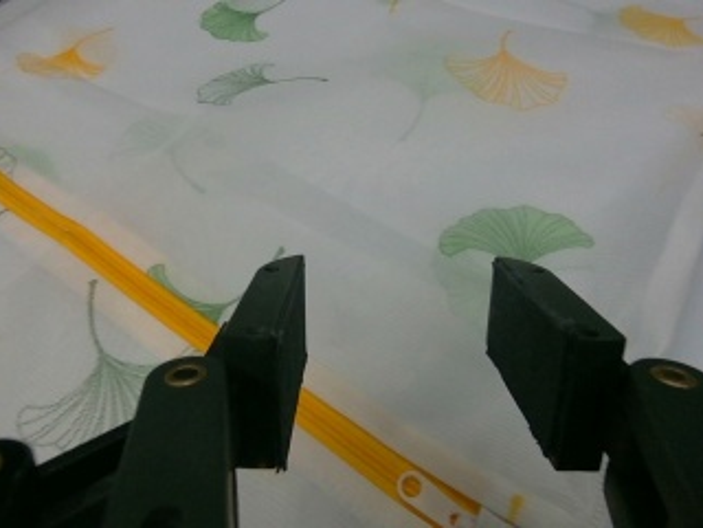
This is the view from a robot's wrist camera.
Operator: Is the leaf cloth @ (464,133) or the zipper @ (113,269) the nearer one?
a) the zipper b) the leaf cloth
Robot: a) the zipper
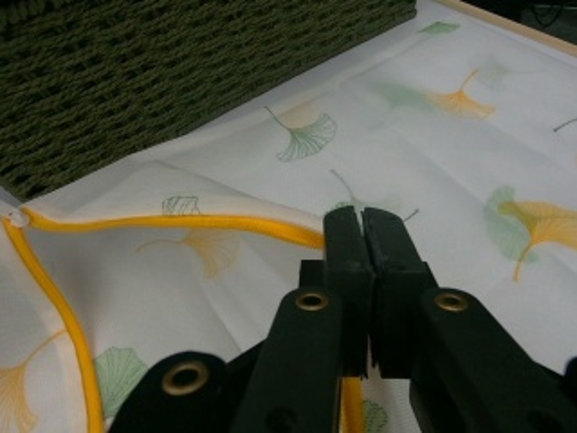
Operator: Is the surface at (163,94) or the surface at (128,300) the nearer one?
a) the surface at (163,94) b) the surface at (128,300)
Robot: b) the surface at (128,300)
